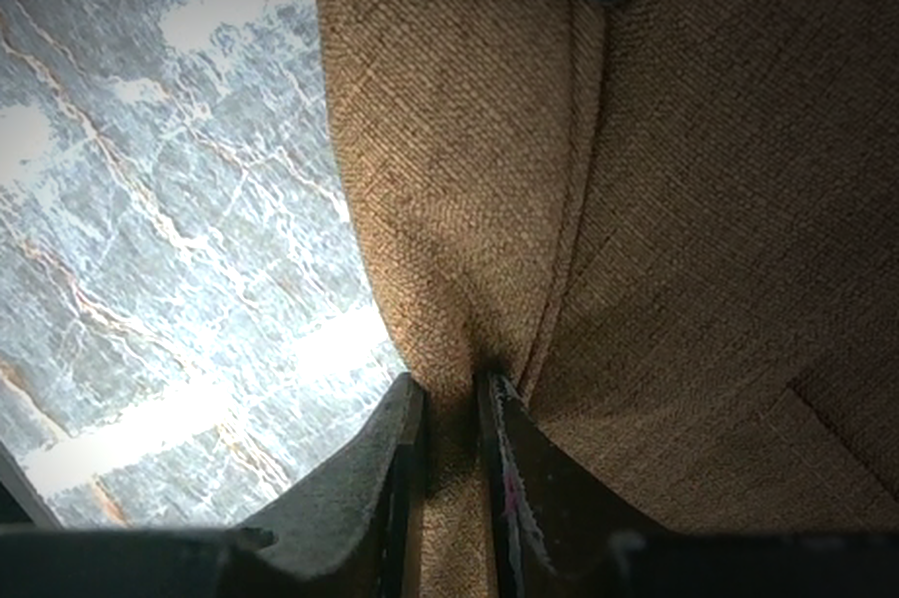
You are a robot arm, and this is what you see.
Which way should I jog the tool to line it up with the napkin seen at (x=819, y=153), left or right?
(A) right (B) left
(A) right
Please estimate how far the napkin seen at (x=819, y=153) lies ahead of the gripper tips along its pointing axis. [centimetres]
1.8cm
